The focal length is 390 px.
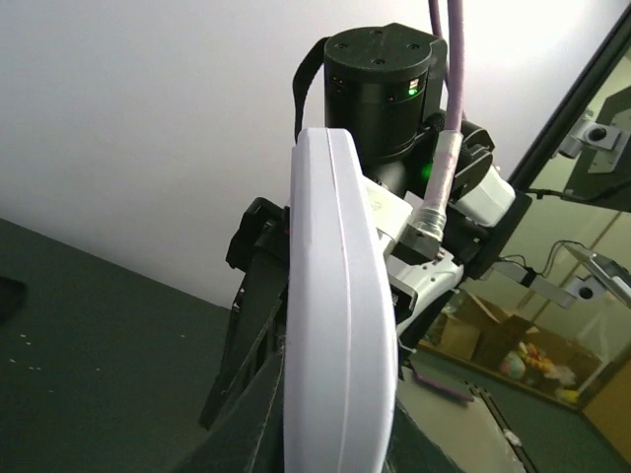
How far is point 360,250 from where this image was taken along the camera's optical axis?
0.227 feet

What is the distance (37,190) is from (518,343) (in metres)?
3.221

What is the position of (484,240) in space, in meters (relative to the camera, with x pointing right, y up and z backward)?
(0.212, -0.002, -0.486)

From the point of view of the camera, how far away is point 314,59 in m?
0.228

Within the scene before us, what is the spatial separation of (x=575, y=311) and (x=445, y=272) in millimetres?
3064

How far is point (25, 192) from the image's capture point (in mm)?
675

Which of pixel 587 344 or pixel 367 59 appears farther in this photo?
pixel 587 344

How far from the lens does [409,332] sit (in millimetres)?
794

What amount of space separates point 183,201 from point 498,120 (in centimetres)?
57.6

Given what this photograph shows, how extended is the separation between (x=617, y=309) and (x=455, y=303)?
127.1cm

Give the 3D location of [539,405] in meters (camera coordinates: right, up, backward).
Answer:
(1.751, -1.306, -3.004)

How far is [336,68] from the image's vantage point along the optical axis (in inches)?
7.76

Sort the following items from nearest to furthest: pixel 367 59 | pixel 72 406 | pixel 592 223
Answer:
1. pixel 367 59
2. pixel 72 406
3. pixel 592 223

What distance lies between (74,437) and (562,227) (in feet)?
9.762

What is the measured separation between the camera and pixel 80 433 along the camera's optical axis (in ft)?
1.289

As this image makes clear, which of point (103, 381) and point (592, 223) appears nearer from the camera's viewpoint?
point (103, 381)

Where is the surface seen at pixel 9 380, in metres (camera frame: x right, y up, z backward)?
(-0.324, -0.149, -0.403)

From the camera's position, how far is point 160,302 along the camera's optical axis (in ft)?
2.086

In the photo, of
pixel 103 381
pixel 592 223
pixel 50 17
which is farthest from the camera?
pixel 592 223

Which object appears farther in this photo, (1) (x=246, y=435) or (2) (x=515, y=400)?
(2) (x=515, y=400)

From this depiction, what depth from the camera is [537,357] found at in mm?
3036

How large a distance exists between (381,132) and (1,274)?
56.7 centimetres

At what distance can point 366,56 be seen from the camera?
0.649 ft
